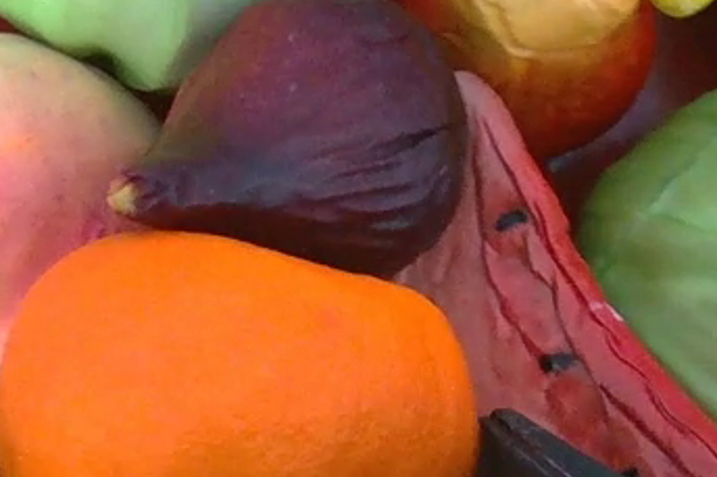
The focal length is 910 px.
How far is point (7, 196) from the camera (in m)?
0.15
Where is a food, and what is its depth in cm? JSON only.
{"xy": [307, 157], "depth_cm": 13.4}
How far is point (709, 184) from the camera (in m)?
0.15
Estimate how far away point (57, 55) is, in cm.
16.5
